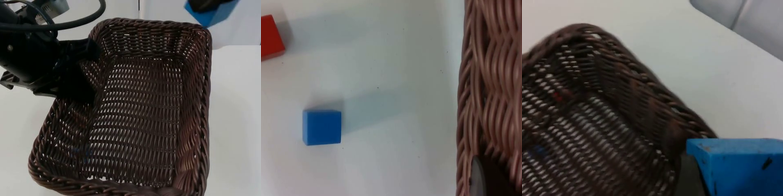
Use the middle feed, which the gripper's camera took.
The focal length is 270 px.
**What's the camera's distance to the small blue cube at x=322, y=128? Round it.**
approximately 23 cm

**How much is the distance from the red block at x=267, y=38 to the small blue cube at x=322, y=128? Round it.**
approximately 8 cm

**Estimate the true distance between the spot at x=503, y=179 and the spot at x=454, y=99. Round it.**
approximately 21 cm

